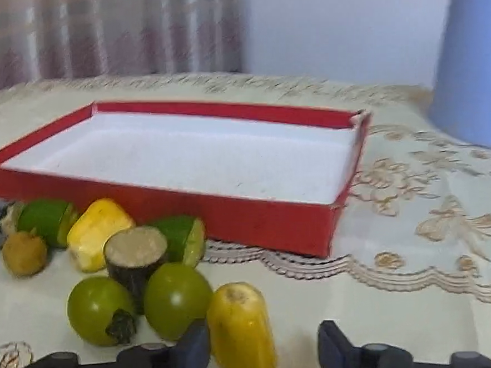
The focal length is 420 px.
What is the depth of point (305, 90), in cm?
61.1
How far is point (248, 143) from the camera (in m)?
0.40
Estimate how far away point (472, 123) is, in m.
0.43
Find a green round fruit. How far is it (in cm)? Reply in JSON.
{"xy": [178, 292], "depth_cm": 18.4}
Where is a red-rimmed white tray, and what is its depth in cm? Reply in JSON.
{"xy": [264, 174], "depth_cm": 34.6}
